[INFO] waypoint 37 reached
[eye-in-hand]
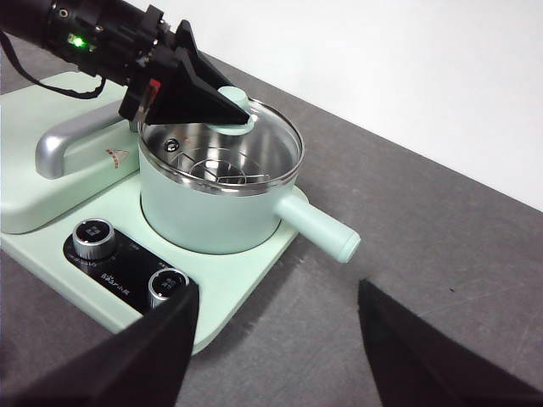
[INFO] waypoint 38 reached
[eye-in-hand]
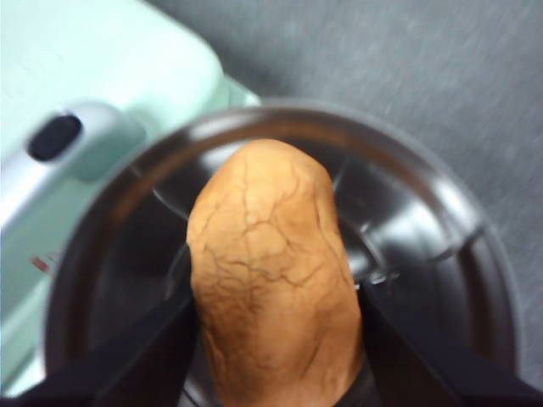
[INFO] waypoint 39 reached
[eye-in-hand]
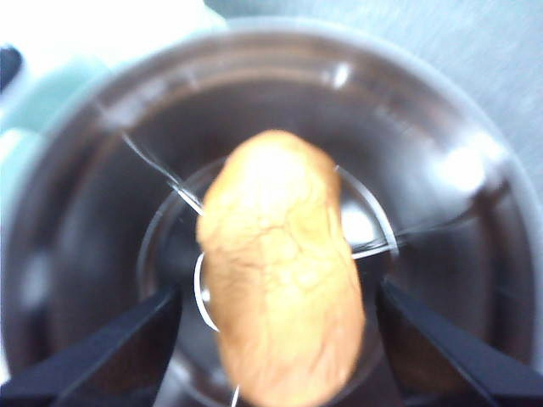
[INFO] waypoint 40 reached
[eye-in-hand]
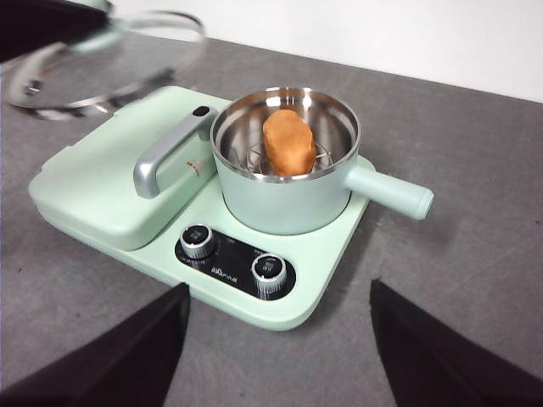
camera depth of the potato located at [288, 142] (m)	0.390
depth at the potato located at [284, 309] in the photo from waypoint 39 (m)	0.108
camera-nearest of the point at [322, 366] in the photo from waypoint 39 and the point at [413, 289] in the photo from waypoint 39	point at [322, 366] in the photo from waypoint 39
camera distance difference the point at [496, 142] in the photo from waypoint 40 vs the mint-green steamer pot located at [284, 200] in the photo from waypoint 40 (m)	0.214
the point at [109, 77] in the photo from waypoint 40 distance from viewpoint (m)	0.303
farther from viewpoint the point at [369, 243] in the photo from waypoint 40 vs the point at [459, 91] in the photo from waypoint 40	point at [459, 91] in the photo from waypoint 40
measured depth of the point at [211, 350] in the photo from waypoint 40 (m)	0.384
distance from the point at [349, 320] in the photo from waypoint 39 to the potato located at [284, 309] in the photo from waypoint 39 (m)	0.019
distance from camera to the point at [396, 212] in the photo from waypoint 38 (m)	0.146
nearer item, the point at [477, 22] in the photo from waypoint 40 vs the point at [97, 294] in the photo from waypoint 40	point at [97, 294] in the photo from waypoint 40
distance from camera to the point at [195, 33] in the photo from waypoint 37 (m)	0.826
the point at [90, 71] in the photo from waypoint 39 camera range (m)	0.149
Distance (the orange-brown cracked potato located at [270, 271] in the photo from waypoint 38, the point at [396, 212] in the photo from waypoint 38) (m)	0.063
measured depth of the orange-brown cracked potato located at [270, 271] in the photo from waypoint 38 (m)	0.107
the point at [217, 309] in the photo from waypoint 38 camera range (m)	0.106
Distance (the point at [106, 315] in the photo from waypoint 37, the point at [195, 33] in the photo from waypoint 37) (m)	0.690
